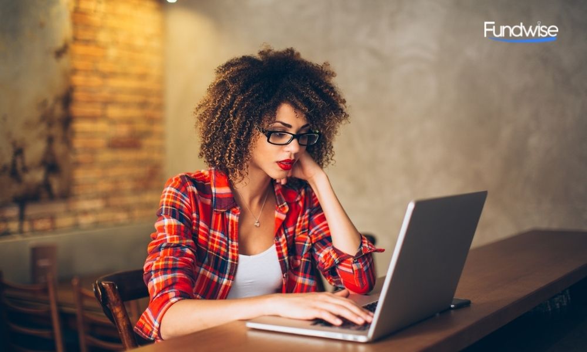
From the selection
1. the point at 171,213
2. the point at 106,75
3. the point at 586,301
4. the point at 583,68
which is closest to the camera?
the point at 171,213

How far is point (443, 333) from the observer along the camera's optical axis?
116 centimetres

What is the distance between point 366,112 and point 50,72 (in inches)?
88.5

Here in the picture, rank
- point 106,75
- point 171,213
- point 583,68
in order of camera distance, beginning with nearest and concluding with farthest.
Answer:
point 171,213 → point 583,68 → point 106,75

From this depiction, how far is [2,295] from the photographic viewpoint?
116 inches

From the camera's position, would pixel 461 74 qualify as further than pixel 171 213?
Yes

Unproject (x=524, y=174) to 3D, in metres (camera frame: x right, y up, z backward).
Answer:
(1.50, 0.01, -3.95)

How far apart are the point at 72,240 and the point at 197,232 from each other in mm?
2812

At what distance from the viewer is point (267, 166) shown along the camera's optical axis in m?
1.83

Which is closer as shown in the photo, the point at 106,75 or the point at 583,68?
the point at 583,68

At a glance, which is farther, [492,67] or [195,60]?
[195,60]

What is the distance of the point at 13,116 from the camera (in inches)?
159

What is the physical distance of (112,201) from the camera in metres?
4.75

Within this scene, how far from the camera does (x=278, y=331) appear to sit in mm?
1166

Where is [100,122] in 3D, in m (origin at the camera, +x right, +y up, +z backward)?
(-1.46, 0.40, -4.60)

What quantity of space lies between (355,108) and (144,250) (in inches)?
76.3

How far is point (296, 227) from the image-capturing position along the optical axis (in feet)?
6.48

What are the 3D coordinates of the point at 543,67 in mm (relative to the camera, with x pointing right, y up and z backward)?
(1574, 681, -3836)

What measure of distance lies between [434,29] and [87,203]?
110 inches

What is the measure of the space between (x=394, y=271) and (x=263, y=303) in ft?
1.11

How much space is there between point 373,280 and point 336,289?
231mm

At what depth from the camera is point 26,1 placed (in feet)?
13.3

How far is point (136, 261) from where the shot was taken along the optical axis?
4660mm
